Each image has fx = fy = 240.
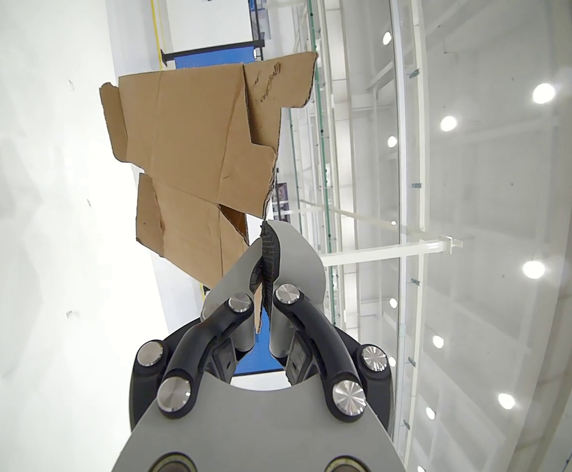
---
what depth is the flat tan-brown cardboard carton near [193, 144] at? Approx. 156 mm
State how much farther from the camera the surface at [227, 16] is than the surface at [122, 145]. Approx. 2115 mm
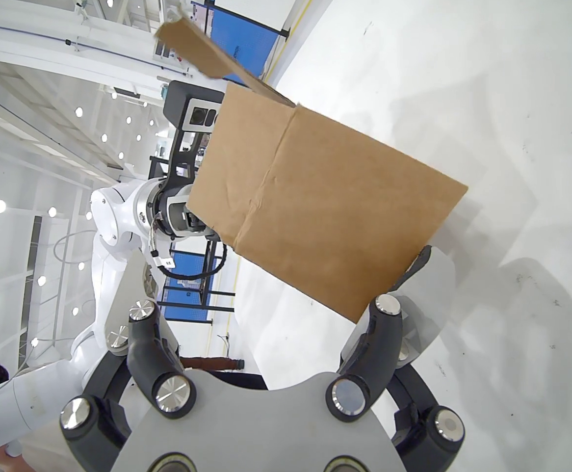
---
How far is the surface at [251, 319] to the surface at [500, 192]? Approx. 440 mm
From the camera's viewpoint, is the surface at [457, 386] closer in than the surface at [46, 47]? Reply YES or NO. YES
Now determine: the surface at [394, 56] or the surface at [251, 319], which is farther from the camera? The surface at [251, 319]
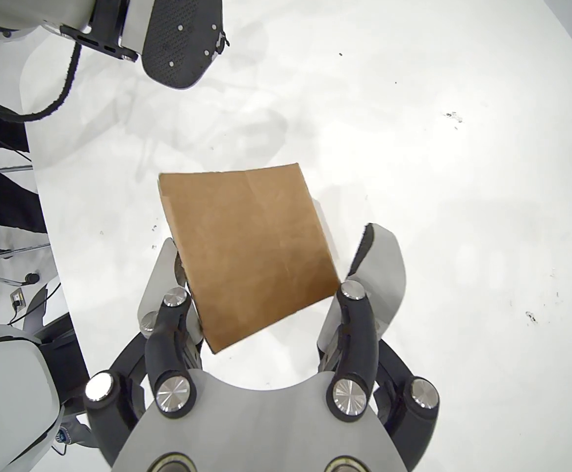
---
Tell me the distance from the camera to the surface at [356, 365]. Approx. 65 mm
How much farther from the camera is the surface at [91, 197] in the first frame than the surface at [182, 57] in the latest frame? 208 mm
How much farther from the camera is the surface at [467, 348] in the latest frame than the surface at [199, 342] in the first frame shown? 120 mm
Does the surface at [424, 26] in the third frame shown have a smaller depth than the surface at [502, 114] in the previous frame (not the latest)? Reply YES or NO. NO
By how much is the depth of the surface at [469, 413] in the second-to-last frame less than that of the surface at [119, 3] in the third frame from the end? 1406 mm
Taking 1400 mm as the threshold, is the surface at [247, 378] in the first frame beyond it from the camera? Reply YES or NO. YES
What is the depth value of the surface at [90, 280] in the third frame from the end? Approx. 307 mm
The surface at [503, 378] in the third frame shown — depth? Approx. 185 mm
